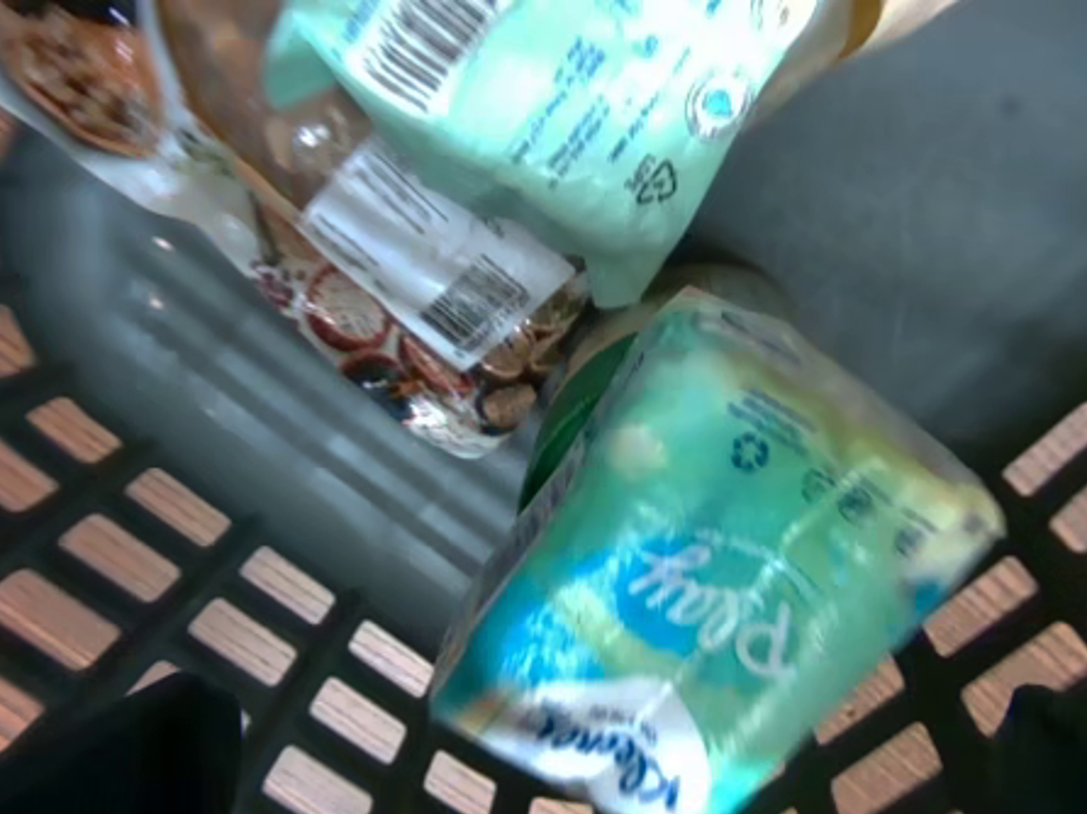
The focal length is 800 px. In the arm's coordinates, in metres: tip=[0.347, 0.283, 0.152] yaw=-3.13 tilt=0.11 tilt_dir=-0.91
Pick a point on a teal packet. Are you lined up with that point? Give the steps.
Teal packet: pixel (754, 527)
Spot straight below the gripper: (609, 639)
Offset right in the picture ≈ 0.018 m
Offset up in the picture ≈ 0.019 m
Picture right, in the arm's axes = (cos(yaw), sin(yaw)) = (cos(-3.13), sin(-3.13)) = (-1.000, -0.012)
Picture up, in the arm's axes = (-sin(yaw), cos(yaw)) = (0.012, -1.000)
Move = offset right × picture right + offset up × picture up = 0.018 × (-1.000, -0.012) + 0.019 × (0.012, -1.000) = (-0.018, -0.019) m
New position = tip + move = (0.347, 0.283) + (-0.018, -0.019) = (0.329, 0.264) m
Distance to move = √((-0.018)² + (-0.019)²) = 0.026 m
Lined up (within 0.02 m)? 0.026 ≥ 0.02, so no
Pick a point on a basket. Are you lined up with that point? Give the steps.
Basket: pixel (59, 569)
Spot straight below the gripper: (609, 639)
Offset right in the picture ≈ -0.129 m
Offset up in the picture ≈ -0.028 m (measured in the arm's xy plane; from this camera angle, the point appears above the landing spot)
Picture right, in the arm's axes = (cos(yaw), sin(yaw)) = (cos(-3.13), sin(-3.13)) = (-1.000, -0.012)
Picture up, in the arm's axes = (-sin(yaw), cos(yaw)) = (0.012, -1.000)
Move = offset right × picture right + offset up × picture up = -0.129 × (-1.000, -0.012) + (-0.028) × (0.012, -1.000) = (0.129, 0.030) m
New position = tip + move = (0.347, 0.283) + (0.129, 0.030) = (0.476, 0.313) m
Distance to move = √(0.129² + 0.030²) = 0.132 m
Lined up (within 0.02 m)? 0.132 ≥ 0.02, so no
